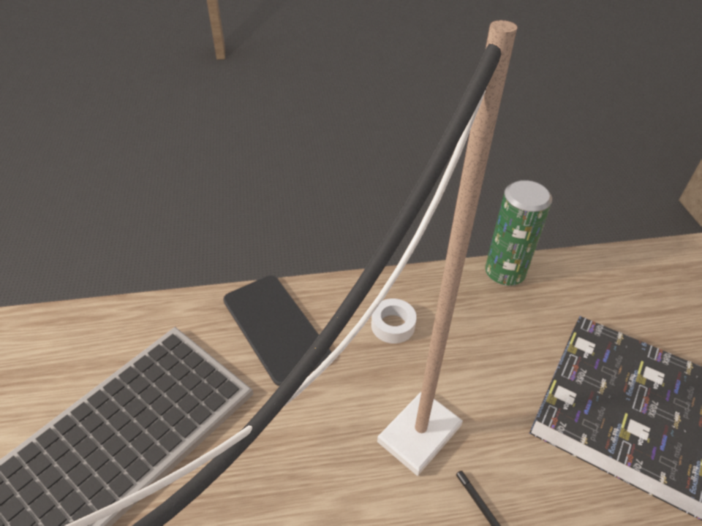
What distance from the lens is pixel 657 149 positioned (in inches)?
82.55

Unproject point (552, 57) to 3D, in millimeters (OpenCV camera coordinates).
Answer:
(917, -937, 2588)

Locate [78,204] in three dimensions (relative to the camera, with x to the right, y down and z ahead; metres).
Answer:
(-0.887, -0.192, 1.852)

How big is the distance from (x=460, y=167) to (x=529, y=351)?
56.37 inches

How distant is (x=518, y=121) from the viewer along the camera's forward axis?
221.7 centimetres

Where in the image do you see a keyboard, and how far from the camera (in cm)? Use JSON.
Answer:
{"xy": [119, 435], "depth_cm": 56.6}

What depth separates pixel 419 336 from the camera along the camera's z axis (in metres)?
0.671

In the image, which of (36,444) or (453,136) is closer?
(453,136)

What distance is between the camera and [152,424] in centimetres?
57.4

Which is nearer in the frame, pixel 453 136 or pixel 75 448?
pixel 453 136

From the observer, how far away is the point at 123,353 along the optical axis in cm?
65.0

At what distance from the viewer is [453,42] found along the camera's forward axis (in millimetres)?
2685

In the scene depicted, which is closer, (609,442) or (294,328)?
(609,442)

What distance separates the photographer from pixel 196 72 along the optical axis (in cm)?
245.8

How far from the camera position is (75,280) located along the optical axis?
63.92 inches

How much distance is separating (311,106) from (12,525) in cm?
197.9

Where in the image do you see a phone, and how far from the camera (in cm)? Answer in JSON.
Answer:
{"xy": [272, 326], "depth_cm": 66.9}

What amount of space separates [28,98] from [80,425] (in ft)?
7.139

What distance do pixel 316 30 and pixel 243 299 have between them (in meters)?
2.372
